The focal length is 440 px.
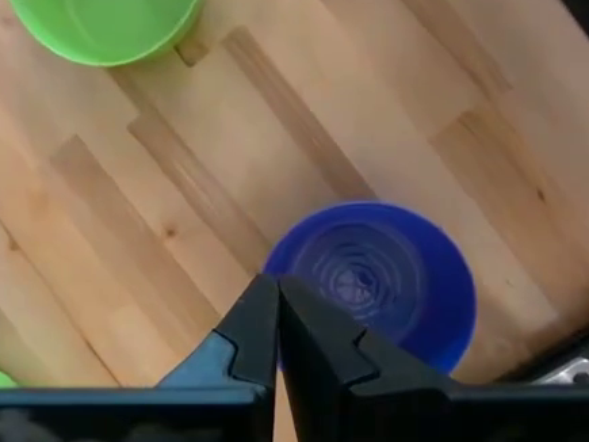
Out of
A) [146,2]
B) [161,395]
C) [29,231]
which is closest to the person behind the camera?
[161,395]

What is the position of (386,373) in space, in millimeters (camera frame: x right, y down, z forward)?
(13, 21, 63)

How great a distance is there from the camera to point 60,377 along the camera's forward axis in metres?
0.31

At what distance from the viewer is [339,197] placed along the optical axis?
28.4 centimetres

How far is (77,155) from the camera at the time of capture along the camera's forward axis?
0.28 m

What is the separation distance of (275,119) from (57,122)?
0.15 metres

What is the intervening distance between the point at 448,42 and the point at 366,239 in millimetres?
125

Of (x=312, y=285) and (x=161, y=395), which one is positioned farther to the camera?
(x=312, y=285)

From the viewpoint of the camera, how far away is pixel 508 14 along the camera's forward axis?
0.874 ft

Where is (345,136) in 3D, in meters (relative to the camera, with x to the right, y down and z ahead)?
(0.031, -0.052, 0.278)

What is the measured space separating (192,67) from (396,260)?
0.582ft

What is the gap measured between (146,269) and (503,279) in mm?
229

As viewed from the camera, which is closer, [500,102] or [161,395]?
[161,395]

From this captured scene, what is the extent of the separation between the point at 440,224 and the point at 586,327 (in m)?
0.11

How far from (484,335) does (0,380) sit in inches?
13.18

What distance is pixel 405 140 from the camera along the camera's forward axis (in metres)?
0.28

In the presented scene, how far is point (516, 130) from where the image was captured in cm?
27.5

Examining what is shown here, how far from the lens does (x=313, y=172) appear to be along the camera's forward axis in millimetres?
282

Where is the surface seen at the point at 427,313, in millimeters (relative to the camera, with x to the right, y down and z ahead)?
(81, 58, 284)

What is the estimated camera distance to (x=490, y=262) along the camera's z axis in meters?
0.29

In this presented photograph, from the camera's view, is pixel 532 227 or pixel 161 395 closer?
pixel 161 395

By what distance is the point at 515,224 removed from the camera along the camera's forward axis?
283 mm

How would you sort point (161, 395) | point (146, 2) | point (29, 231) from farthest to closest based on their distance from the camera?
point (29, 231) > point (146, 2) > point (161, 395)
